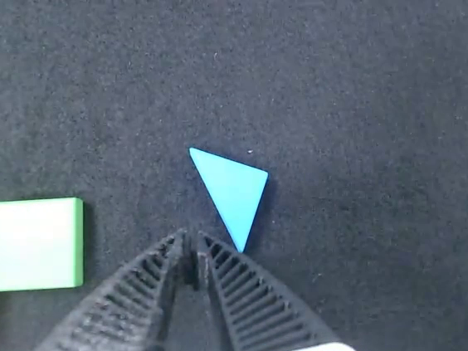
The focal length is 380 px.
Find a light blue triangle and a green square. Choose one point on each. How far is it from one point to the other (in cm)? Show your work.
Light blue triangle: at (234, 182), depth ≈ 15.3 cm
Green square: at (35, 236), depth ≈ 15.2 cm
Gap in the image plane ≈ 8.3 cm
Depth gap = 15.3 - 15.2 = 0.1 cm
Distance = √(gap in the image plane² + depth gap²) = √(8.3² + 0.1²) = 8.3 cm
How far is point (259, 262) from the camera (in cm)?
15.6
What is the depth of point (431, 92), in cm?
16.5
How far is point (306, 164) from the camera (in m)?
0.162
